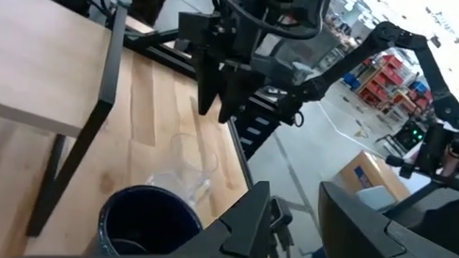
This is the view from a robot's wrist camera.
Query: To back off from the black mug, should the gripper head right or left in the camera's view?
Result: right
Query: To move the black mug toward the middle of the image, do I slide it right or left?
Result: right
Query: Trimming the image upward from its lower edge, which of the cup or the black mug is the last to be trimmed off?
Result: the cup
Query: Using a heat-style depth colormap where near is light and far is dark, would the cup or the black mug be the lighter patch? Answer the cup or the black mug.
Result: the black mug
